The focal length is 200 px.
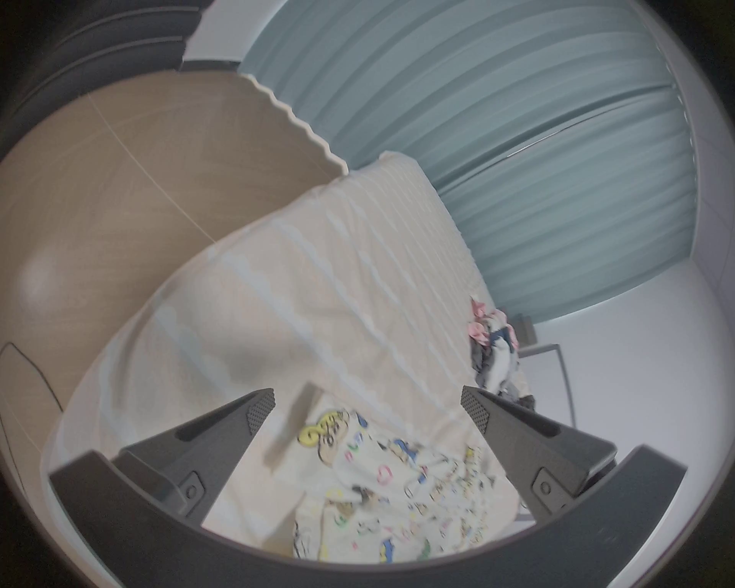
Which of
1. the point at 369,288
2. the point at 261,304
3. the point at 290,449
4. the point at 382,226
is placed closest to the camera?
the point at 290,449

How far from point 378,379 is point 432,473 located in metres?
0.16

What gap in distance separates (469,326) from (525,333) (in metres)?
1.70

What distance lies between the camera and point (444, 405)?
0.33m

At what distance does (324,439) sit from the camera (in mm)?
121

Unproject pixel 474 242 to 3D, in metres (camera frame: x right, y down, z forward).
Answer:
(0.799, -0.382, 1.353)

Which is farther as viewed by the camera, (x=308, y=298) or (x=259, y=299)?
(x=308, y=298)

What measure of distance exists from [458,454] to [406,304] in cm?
33.2

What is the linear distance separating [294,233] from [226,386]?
0.17 m

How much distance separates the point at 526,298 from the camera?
1536 millimetres

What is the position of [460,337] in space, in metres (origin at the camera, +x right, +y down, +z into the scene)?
(0.251, 0.116, 0.503)

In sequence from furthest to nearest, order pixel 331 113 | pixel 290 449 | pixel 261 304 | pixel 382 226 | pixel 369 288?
pixel 331 113 → pixel 382 226 → pixel 369 288 → pixel 261 304 → pixel 290 449

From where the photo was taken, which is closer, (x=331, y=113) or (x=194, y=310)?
(x=194, y=310)

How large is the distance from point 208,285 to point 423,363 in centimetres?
32.0

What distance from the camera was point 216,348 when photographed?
122 millimetres

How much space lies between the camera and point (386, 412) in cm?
22.3

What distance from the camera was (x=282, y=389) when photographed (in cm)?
14.8

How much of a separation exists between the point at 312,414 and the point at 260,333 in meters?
0.08

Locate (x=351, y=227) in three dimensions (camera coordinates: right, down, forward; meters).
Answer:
(-0.024, -0.105, 0.304)

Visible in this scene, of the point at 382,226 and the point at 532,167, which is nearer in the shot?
the point at 382,226

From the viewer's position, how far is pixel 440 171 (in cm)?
108.7

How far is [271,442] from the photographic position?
0.12 m

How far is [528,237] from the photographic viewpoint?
1166mm
